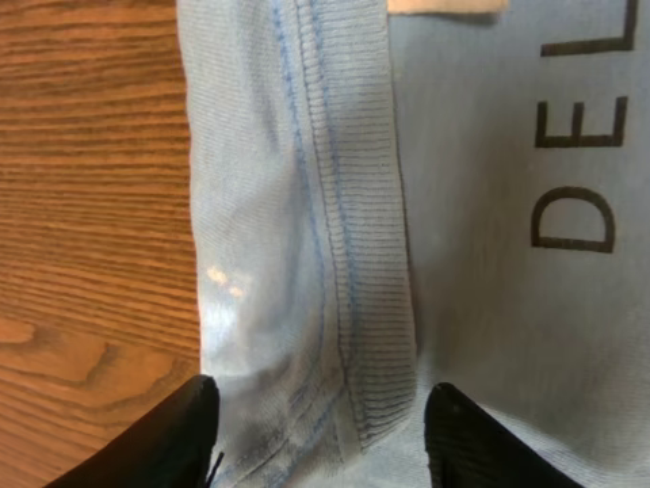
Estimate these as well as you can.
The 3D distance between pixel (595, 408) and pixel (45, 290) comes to 173 millimeters.
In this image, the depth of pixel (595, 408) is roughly 89 millimeters.
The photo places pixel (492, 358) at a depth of 96 millimeters.
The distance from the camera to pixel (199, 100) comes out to 111 millimeters.
